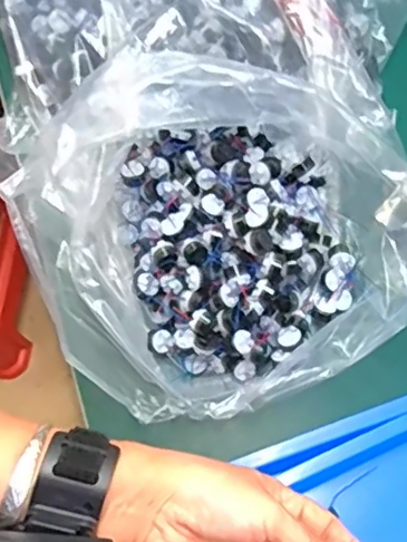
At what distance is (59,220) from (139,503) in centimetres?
34.0

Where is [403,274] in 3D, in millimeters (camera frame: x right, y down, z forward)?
(183, 5, 563)

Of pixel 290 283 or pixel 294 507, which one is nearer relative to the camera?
pixel 294 507

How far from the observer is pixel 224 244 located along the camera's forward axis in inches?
22.42

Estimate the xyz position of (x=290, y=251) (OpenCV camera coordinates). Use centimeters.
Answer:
(8.0, -1.5, 56.6)

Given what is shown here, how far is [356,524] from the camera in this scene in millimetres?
542

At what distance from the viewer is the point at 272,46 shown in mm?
601

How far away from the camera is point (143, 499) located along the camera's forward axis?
32.0 centimetres

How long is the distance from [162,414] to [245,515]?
9.51 inches

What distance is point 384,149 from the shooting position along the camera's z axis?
23.11 inches

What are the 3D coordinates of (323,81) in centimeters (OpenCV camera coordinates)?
(11.4, -17.1, 59.8)

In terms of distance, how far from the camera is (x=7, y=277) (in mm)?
1254

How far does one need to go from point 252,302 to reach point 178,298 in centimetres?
6.6

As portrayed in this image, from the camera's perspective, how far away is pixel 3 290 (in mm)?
1263

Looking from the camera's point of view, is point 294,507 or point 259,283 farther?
point 259,283

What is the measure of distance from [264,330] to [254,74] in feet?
0.72

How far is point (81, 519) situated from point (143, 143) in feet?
1.31

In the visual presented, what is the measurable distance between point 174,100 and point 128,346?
0.21 m

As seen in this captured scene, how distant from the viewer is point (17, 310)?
1.35 m

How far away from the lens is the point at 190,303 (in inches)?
22.36
